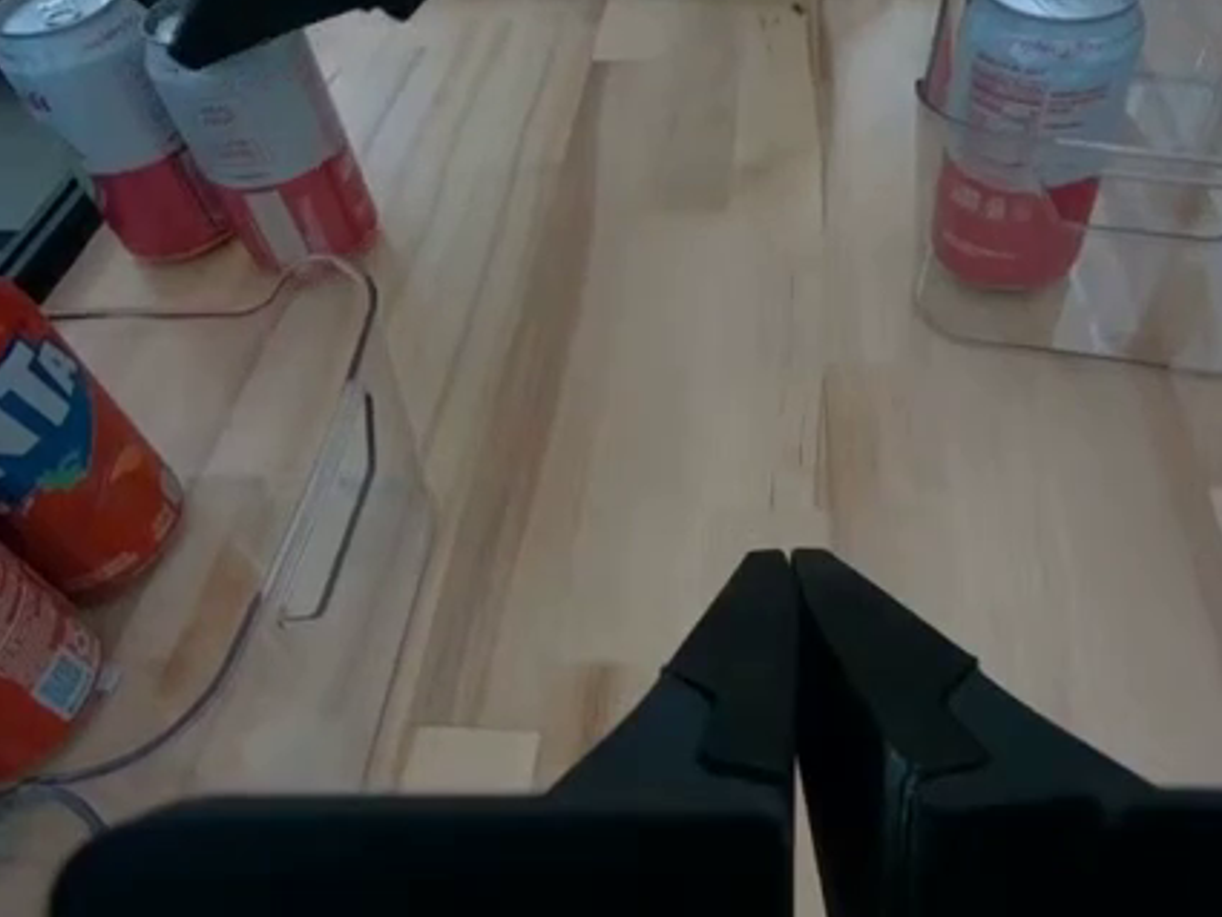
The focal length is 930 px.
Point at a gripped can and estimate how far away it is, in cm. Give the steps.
Position in the image: (254, 110)
Edge pixels: (194, 155), (328, 96)
Size in the image = sqrt((328 - 194)^2 + (155 - 96)^2) = 146 px
Physical size ≈ 6.6 cm
Distance from the camera = focal length * physical size / size in the image = 930 * 6.6 / 146 = 42.0 cm
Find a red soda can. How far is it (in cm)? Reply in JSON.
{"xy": [1050, 35], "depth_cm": 32.4}
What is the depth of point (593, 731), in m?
0.302
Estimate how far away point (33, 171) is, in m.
2.135
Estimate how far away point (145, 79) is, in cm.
40.8
